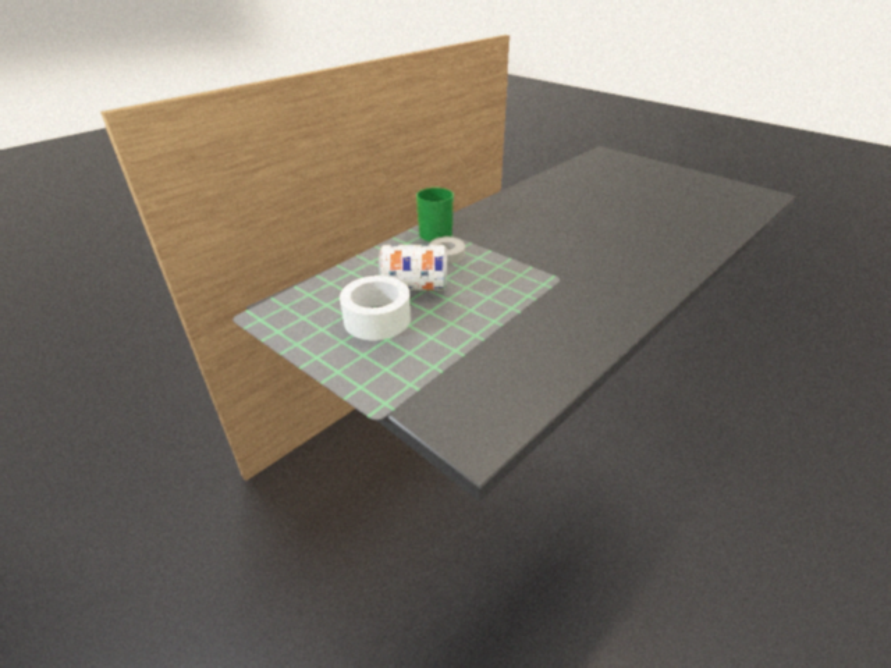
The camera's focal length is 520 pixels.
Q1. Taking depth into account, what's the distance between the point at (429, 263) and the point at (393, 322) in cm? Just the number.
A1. 13

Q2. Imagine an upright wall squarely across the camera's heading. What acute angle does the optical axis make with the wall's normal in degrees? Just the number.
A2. 38

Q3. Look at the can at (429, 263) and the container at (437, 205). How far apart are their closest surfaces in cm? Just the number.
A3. 12

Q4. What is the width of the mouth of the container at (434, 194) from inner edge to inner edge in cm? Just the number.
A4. 7

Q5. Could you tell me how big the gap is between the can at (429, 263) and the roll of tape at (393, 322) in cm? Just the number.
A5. 1

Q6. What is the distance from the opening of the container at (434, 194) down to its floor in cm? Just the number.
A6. 8

